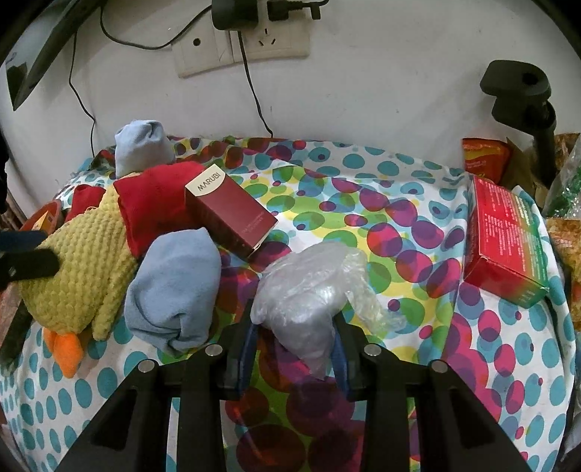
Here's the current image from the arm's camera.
camera-nearest of the spot at x=248, y=406 and the spot at x=313, y=145:
The spot at x=248, y=406
sensor-to-spot at x=270, y=170 distance:
22.5 centimetres
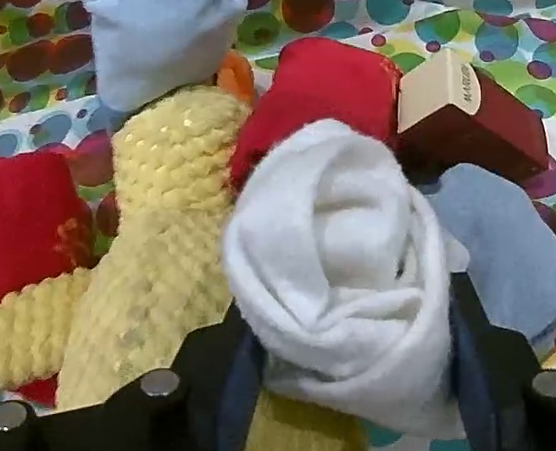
camera-nearest of the spot at x=464, y=94 and the spot at x=128, y=332:
The spot at x=128, y=332
sensor-to-spot at x=228, y=334 distance:
9.0 centimetres
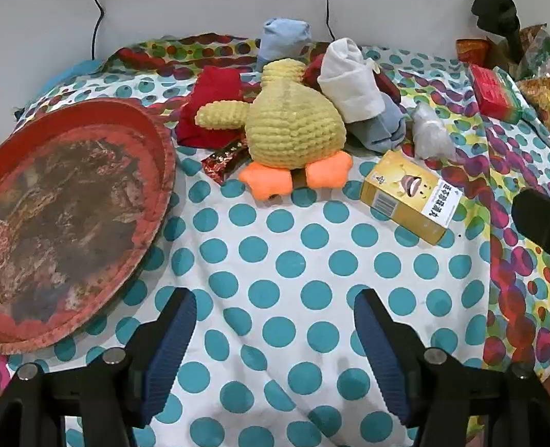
camera-nearest of the spot at x=482, y=27 and the spot at x=118, y=263:
The spot at x=118, y=263
sensor-to-spot at x=451, y=225 distance:
27.1 centimetres
